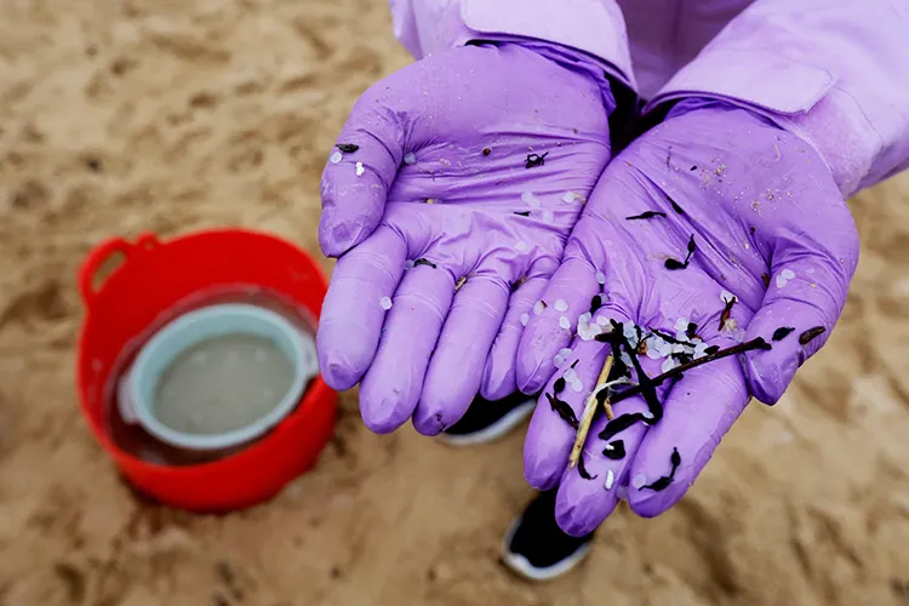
Depth reading at the shoe sole at 492,428?
a. 0.988m
b. 1.860m
a. 0.988m
How far is the shoe sole at 492,428 located from the black and white sneaker at 489,419? Measure in m.
0.010m
What's the camera depth reading for the black and white sneaker at 489,419?
a. 2.304m
b. 0.987m
c. 1.508m
b. 0.987m
